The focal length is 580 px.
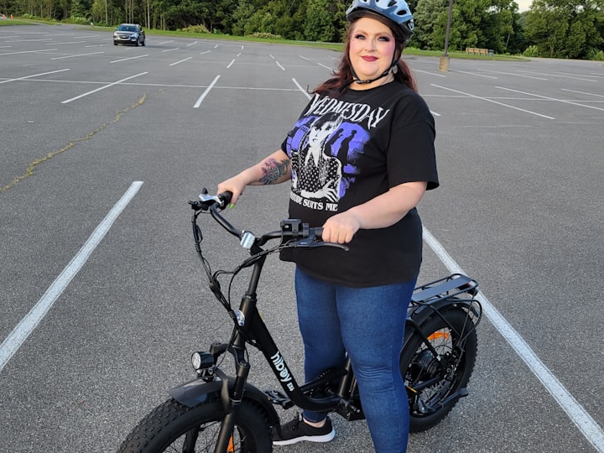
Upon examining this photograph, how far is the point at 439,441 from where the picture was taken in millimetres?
2804

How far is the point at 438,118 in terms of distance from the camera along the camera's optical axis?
13266 mm

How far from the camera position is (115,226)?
18.5ft

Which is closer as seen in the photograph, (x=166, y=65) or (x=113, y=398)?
(x=113, y=398)

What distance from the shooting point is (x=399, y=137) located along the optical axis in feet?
6.21

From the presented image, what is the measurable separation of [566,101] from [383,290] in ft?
60.0

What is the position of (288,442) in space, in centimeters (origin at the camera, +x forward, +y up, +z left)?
(276, -104, 7)

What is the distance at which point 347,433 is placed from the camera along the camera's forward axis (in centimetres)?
286

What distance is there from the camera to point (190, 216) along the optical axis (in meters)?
5.96

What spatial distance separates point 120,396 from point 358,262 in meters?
1.76

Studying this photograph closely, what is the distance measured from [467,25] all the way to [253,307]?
6792cm

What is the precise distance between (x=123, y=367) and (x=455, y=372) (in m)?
1.86

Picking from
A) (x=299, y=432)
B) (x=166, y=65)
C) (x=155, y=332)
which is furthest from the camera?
(x=166, y=65)

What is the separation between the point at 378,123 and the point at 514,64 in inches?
1750

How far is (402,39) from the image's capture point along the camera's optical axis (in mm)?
2086

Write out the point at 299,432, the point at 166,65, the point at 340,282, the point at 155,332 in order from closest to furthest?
1. the point at 340,282
2. the point at 299,432
3. the point at 155,332
4. the point at 166,65

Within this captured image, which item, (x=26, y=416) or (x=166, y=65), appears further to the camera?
(x=166, y=65)

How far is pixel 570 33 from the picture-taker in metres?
73.2

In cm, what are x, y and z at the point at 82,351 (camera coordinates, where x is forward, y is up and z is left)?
(353, -75, 130)

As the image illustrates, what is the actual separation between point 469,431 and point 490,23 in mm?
70972

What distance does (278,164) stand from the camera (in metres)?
2.46

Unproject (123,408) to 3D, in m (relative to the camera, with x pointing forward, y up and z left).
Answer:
(3.02, -0.94, 0.91)

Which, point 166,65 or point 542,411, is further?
point 166,65
